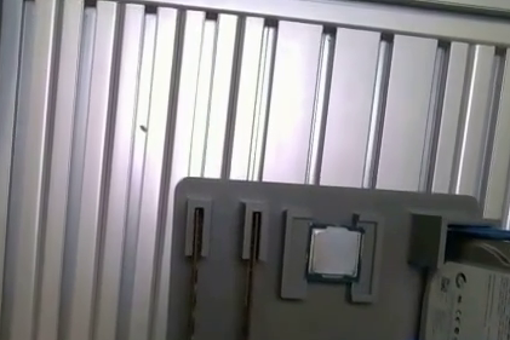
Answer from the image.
[request] Which is more close to camera, the ram seen at (x=196, y=272) or the hard drive seen at (x=493, y=321)?
[reply] The hard drive
[request] Could you tell me whether the processor chip seen at (x=336, y=253) would fit into a gap 0.014 m wide?
[reply] No
